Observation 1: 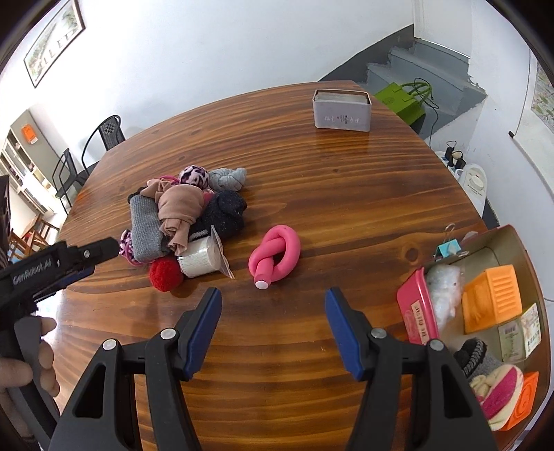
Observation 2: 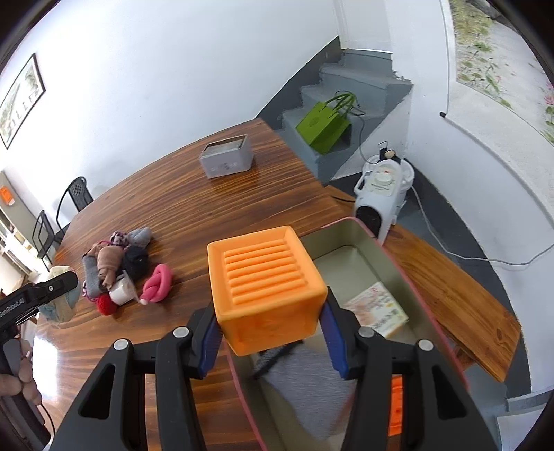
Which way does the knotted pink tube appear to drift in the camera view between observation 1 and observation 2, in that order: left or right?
left
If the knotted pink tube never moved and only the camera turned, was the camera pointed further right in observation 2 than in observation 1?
yes
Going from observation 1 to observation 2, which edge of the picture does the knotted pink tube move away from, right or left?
right
